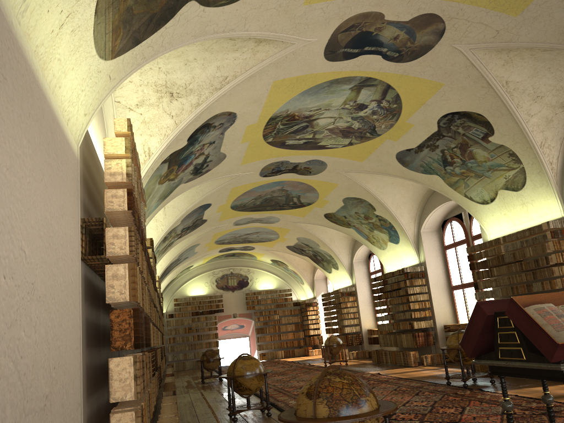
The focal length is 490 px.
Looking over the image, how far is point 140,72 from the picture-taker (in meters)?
8.88

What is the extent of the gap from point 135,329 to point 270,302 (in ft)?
97.6

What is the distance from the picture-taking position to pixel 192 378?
25.2m

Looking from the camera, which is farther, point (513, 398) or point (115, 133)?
point (513, 398)

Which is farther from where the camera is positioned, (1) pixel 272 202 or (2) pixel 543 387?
(1) pixel 272 202

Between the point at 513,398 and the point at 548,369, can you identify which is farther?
the point at 513,398

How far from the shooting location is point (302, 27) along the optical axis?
8986 mm

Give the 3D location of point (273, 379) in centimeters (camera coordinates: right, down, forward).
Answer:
(-34, 630, 1941)

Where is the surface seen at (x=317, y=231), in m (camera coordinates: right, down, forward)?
(1.90, 0.55, 26.16)

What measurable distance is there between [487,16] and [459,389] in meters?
8.43

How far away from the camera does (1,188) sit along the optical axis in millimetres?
2925

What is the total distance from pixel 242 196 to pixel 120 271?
46.3 feet

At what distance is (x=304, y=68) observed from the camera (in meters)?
10.6

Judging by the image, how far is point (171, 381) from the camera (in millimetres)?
17685

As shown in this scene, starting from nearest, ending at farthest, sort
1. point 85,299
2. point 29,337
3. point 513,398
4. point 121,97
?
1. point 29,337
2. point 85,299
3. point 121,97
4. point 513,398

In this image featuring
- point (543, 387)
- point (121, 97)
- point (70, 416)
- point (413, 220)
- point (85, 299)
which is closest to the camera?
point (70, 416)

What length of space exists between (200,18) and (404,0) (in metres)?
4.08

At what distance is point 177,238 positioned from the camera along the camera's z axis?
831 inches

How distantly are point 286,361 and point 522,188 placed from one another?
20.6 metres

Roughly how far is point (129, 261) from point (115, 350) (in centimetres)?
126

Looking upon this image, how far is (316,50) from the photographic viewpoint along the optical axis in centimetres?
1000

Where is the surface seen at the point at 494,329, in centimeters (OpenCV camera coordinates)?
(274, 139, 630)

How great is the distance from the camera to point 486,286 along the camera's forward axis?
14.7 metres
